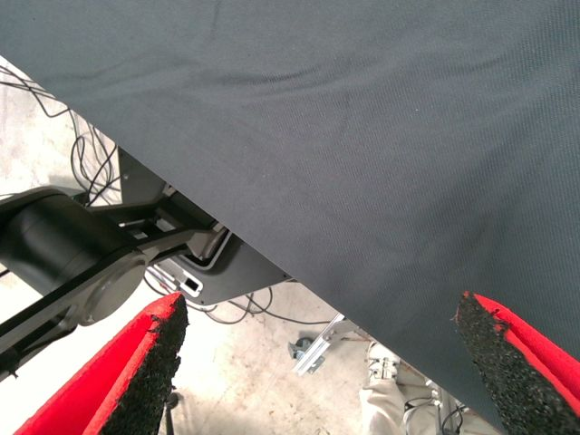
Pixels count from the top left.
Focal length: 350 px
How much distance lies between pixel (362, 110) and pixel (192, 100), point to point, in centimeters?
around 8.9 centimeters
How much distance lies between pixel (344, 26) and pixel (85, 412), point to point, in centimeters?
around 16.2 centimeters
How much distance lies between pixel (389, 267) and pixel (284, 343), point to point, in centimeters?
around 137.9 centimeters
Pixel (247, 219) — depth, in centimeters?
around 19.7 centimeters
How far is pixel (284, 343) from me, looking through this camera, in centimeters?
around 147.2 centimeters
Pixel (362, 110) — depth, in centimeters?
around 16.1 centimeters
